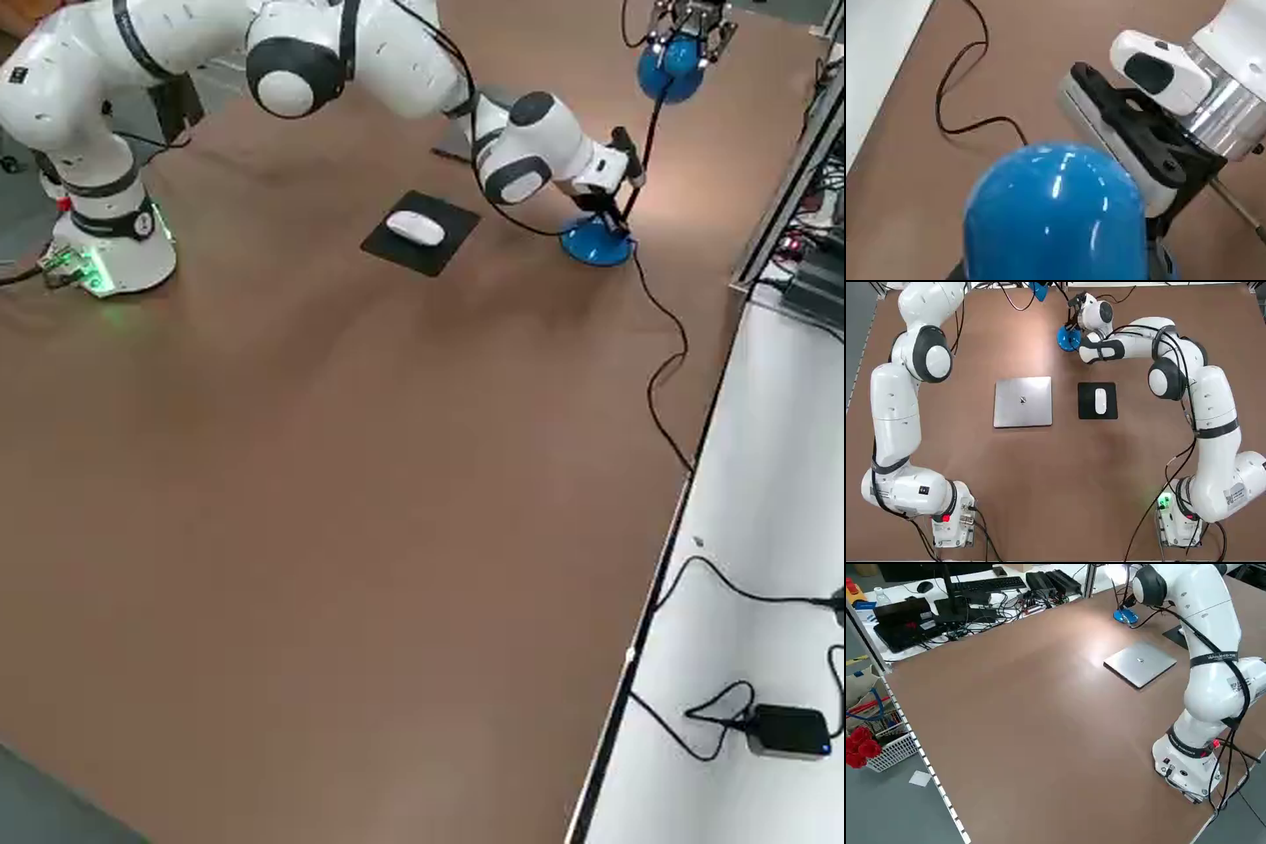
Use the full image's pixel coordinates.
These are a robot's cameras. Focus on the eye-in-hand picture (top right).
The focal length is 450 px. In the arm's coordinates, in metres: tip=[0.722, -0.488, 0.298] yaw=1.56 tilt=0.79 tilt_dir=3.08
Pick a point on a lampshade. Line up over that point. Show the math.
Lampshade: at (1054, 254)
Where the gripper would land: (1067, 267)
Offset right in the image ≈ -0.002 m
Offset up in the image ≈ -0.011 m (measured parallel to the ground, though from here the point appears above the landing spot)
Image right, in the arm's axes = (cos(yaw), sin(yaw)) = (cos(1.56), sin(1.56)) = (0.011, 1.000)
Image up, in the arm's axes = (-sin(yaw), cos(yaw)) = (-1.000, 0.011)
Move = offset right · image right + offset up · image up = -0.002 · (0.011, 1.000) + (-0.011) · (-1.000, 0.011) = (0.011, -0.002) m
Target = tip + move = (0.722, -0.488) + (0.011, -0.002) = (0.733, -0.490) m
Distance to move = √(0.011² + (-0.002)²) = 0.011 m
Lined up already (within 0.02 m)? 0.011 < 0.02, so yes
